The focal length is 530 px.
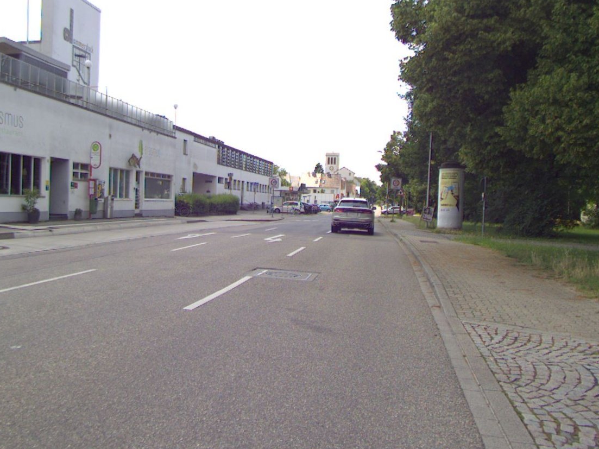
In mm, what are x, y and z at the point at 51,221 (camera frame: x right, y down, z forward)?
(-9228, -107, 18928)

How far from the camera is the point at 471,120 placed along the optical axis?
53.0 ft

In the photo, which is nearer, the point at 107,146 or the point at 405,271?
the point at 405,271

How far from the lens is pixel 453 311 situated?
7.30 m

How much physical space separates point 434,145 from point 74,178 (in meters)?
23.8

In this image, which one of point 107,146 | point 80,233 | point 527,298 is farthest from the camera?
point 107,146

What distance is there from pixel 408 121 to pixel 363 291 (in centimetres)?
3402

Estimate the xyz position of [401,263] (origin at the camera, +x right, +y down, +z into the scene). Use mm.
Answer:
(2167, 806, 11974)

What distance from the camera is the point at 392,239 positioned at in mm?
19114

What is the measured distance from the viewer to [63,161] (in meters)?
22.4

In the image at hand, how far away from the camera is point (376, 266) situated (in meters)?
11.2

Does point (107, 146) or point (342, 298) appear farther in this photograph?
point (107, 146)

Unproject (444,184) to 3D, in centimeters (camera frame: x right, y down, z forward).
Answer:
(876, -235, 3408)

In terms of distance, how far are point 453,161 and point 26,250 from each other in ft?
89.1

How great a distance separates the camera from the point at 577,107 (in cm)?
1157

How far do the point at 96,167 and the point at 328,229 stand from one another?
1166cm

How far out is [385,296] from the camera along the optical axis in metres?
8.19

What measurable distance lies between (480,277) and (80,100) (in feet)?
66.9

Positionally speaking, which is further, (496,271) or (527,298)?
(496,271)

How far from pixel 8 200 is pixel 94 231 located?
4.01 metres

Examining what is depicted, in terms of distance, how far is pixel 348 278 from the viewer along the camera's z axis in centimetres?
943

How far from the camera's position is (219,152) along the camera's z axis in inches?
2427

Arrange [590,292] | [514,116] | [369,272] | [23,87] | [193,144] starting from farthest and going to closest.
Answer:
[193,144]
[23,87]
[514,116]
[369,272]
[590,292]
